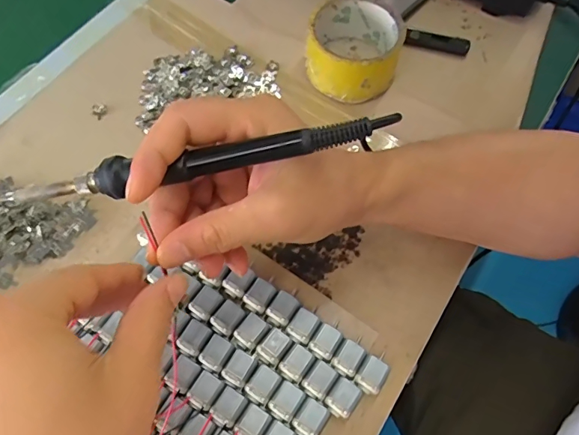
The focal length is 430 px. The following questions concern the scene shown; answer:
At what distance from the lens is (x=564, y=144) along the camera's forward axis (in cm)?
31.8

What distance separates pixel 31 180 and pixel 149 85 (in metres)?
0.14

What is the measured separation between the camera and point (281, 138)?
213mm

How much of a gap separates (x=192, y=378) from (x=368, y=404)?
12.6 cm

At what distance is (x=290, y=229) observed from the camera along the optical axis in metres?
0.23

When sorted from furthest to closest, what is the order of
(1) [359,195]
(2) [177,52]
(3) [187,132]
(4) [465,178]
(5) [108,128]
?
(2) [177,52] > (5) [108,128] > (4) [465,178] > (1) [359,195] > (3) [187,132]

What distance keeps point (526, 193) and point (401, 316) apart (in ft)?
0.40

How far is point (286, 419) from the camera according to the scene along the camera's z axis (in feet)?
0.92

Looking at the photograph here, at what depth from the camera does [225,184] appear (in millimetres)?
260

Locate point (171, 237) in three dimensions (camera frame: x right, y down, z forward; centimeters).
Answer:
(-6.1, 1.0, 22.2)

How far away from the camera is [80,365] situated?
14.6 cm

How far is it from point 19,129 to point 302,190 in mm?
303

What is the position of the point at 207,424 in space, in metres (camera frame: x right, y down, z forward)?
(-0.054, 0.136, 0.277)

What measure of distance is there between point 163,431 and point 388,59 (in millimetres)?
342

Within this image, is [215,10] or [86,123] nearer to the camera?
[86,123]

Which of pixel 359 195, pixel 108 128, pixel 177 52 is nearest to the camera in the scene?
pixel 359 195

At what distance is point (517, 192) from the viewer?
29.7cm

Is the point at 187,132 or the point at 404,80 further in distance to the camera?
the point at 404,80

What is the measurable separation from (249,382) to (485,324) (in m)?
0.29

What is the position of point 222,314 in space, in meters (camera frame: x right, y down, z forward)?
(-0.048, 0.071, 0.310)

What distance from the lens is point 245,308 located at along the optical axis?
0.32 metres

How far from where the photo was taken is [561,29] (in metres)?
0.47
